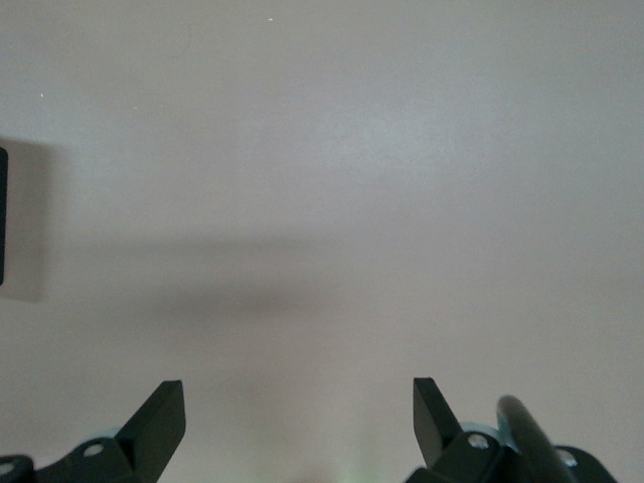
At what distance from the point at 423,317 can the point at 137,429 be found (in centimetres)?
55.9

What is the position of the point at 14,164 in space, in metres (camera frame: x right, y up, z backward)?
(-0.483, 0.123, -0.601)

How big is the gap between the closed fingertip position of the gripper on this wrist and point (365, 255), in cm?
46.0

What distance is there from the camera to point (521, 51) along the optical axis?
22.41 inches

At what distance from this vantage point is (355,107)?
1.917 ft

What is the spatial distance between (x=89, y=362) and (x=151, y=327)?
0.126 meters

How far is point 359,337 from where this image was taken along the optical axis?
2.082 ft

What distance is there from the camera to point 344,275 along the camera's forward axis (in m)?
0.621

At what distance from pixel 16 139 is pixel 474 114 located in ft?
2.305

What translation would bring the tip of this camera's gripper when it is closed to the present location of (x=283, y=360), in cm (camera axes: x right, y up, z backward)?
(-5.7, -13.4, -47.8)

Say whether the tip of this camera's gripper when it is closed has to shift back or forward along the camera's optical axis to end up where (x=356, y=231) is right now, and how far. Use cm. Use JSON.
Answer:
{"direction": "forward", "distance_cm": 44.7}

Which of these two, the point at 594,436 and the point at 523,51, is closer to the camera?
the point at 523,51

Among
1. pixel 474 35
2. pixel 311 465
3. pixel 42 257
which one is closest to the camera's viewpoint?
pixel 474 35

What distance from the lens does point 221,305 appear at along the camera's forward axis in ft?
2.066

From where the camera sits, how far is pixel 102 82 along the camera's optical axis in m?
0.583

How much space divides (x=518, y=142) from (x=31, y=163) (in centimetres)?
75.3

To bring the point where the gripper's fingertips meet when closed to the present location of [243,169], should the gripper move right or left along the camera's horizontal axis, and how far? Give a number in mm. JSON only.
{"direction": "left", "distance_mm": 115}

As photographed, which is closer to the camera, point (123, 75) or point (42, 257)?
point (123, 75)

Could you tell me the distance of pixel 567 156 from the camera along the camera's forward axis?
23.24 inches

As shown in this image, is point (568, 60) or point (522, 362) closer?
point (568, 60)

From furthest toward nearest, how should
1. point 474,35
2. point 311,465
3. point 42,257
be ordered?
point 311,465 → point 42,257 → point 474,35

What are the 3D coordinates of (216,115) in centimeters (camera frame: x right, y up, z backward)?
(-16.3, 19.4, -58.9)

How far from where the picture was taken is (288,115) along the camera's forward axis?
58.7 cm

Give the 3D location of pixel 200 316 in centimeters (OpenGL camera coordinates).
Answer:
(-20.2, -11.9, -63.3)

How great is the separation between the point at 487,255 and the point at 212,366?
48.2 centimetres

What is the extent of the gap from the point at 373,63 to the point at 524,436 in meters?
0.520

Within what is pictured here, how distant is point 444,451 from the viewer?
0.109 metres
